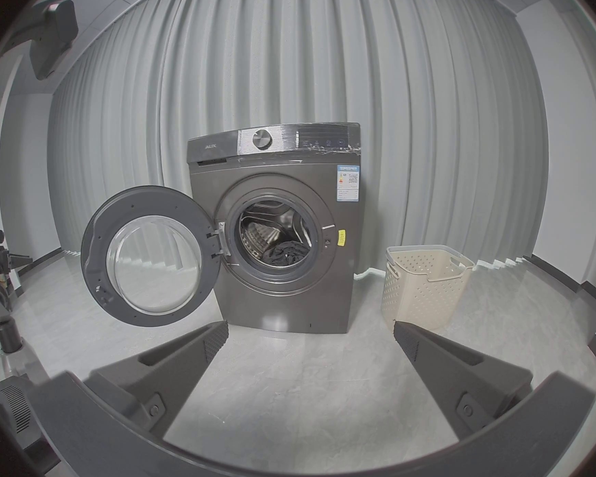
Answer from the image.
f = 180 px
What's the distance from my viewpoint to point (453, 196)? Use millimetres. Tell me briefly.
Point (453, 196) sits 948 mm from the camera.

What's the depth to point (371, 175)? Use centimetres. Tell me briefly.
The depth of point (371, 175) is 98.3 cm.

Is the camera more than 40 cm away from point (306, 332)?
Yes

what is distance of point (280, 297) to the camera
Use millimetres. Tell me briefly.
In this image, the depth of point (280, 297) is roughly 691 mm.

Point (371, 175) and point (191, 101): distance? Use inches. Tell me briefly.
A string stretched from point (371, 175) to point (191, 101) would measure 50.7 in.

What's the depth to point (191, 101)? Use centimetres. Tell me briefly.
Along the camera's viewing axis, point (191, 101) is 90.0 cm out.

